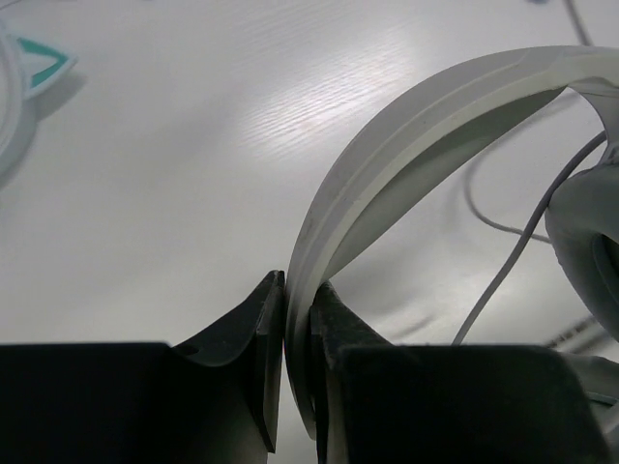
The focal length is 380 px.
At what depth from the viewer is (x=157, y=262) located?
323 millimetres

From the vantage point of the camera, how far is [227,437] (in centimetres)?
6.2

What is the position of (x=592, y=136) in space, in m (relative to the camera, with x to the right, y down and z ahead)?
(0.268, -0.096, 0.358)

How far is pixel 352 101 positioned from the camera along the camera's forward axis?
1.112ft

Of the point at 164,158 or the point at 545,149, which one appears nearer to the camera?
the point at 164,158

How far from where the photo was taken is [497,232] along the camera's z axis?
35.1 cm

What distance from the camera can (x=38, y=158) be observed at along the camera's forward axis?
0.314 m

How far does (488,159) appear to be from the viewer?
1.150ft

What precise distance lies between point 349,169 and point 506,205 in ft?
0.979

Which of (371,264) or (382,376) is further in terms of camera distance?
(371,264)

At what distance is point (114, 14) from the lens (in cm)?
32.0

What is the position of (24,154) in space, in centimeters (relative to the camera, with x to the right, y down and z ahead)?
(-24.1, -7.0, 31.3)

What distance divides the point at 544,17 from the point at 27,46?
44.8 cm

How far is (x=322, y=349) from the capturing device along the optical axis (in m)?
0.075

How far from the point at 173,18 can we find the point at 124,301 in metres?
0.247

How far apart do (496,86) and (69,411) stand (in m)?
0.107

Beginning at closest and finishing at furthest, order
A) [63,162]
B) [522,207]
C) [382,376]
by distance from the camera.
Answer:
1. [382,376]
2. [63,162]
3. [522,207]

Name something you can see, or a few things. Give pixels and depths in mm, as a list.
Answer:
- headband (416, 145): 97 mm
